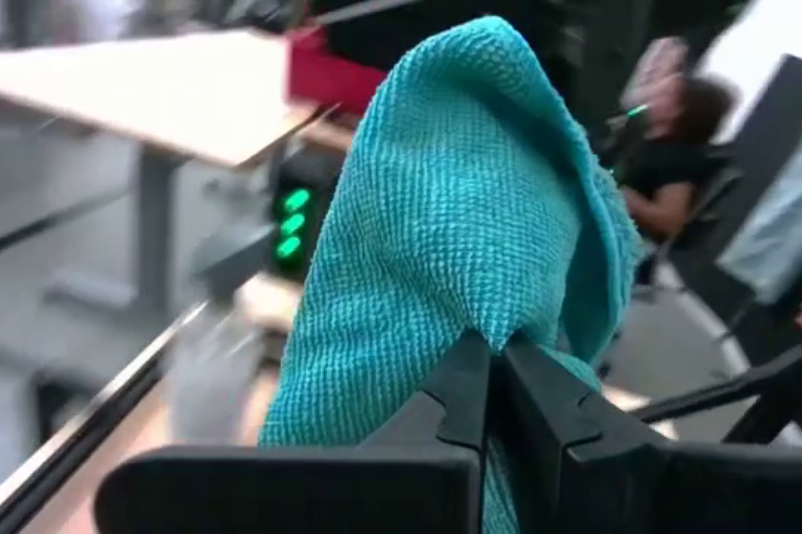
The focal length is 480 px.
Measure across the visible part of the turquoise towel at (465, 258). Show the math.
Physical size ≈ 8.6 cm
Endpoints: (327, 215), (625, 308)
Size in pixels = √((625 − 327)² + (308 − 215)²) = 312 px
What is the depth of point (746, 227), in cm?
329.7
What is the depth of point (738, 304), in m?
3.116
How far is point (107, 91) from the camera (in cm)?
131.0
